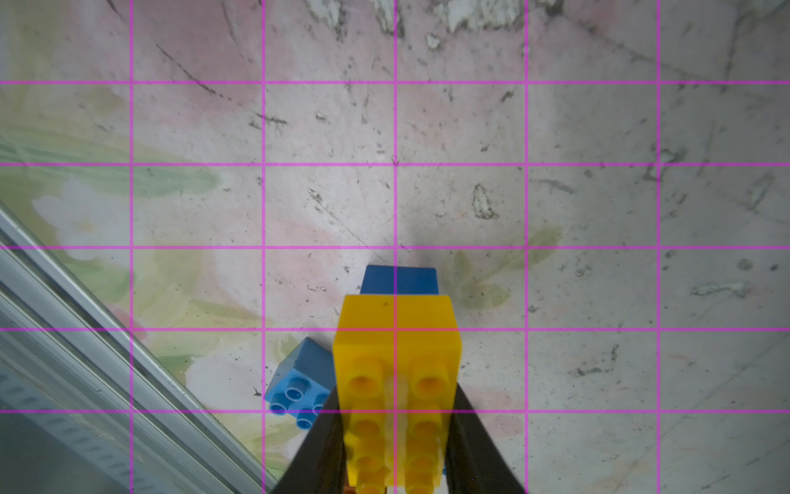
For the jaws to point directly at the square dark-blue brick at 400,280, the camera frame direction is up.
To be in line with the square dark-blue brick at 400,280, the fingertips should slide 0.1 inches right.
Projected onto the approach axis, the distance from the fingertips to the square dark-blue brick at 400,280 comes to 1.5 inches.
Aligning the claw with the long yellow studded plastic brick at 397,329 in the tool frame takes 0.0 inches right and 1.4 inches up.
